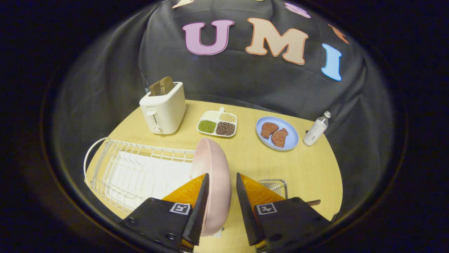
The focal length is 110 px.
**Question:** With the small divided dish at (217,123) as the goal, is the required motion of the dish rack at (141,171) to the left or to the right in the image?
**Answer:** right

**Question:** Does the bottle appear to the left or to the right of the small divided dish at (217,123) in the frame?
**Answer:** right

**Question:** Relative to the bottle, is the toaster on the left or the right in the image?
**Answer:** left

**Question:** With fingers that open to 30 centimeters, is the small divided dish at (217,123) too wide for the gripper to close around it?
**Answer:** nope

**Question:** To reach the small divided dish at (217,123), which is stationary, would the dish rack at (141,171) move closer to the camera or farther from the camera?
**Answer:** farther

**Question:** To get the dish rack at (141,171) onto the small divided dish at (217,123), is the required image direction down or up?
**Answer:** up

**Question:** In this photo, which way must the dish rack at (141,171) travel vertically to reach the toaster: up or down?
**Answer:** up

